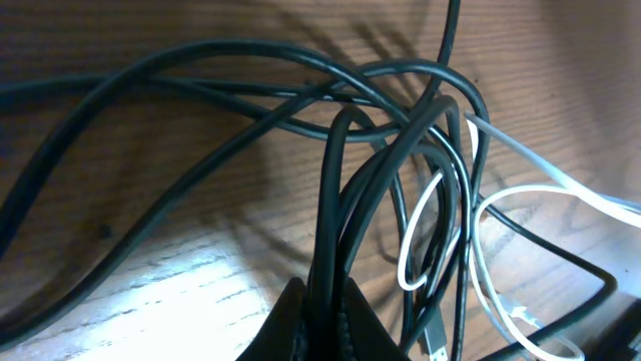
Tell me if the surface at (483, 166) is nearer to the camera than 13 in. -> Yes
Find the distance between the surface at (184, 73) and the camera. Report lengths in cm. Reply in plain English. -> The surface at (184, 73) has a depth from the camera of 10.1 cm.
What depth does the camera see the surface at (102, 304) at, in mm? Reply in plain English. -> Along the camera's viewing axis, the surface at (102, 304) is 99 mm out.
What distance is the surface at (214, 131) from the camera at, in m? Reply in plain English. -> The surface at (214, 131) sits 0.108 m from the camera.
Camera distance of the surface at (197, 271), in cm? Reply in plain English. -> Along the camera's viewing axis, the surface at (197, 271) is 11.3 cm out.
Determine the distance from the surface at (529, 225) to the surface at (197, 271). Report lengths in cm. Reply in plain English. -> The estimated distance from the surface at (197, 271) to the surface at (529, 225) is 22.2 cm.
